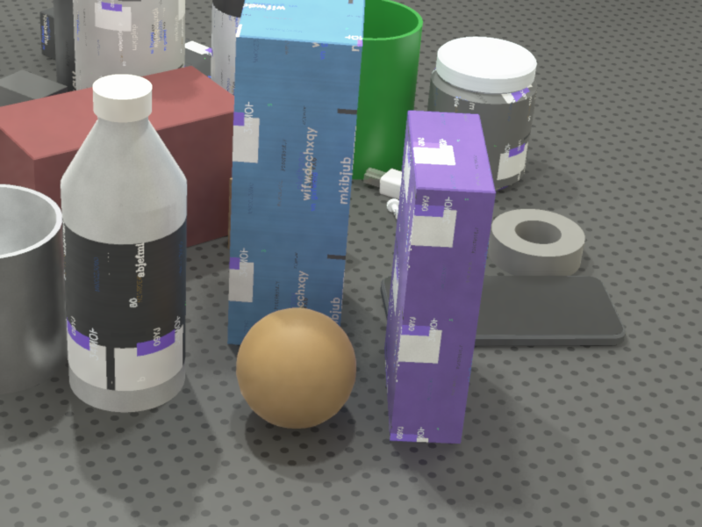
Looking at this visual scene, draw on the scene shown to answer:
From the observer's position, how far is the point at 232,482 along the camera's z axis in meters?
0.748

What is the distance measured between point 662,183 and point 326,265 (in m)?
0.361

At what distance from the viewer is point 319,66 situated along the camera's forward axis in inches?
29.85

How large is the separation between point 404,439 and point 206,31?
59.1cm

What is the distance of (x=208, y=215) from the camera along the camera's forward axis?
0.945 m

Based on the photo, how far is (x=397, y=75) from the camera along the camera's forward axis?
101.2cm

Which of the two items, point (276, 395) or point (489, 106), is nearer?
point (276, 395)

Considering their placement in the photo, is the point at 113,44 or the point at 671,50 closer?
the point at 113,44

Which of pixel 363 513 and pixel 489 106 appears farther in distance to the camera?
pixel 489 106

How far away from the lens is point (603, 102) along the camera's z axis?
3.918ft

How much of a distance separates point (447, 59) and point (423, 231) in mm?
324

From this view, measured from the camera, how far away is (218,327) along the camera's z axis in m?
0.871

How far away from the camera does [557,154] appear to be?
1.105 m

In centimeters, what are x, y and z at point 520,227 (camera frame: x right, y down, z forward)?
(11.7, -2.5, 97.2)

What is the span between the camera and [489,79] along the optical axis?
99.3 centimetres

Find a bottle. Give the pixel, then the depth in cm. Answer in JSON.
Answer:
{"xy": [125, 256], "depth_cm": 73.9}

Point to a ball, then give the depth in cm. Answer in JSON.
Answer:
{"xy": [296, 368], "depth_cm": 75.0}

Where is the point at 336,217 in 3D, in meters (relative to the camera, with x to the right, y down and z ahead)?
(-0.008, -0.026, 0.807)

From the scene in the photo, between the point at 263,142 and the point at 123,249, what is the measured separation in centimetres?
10.3
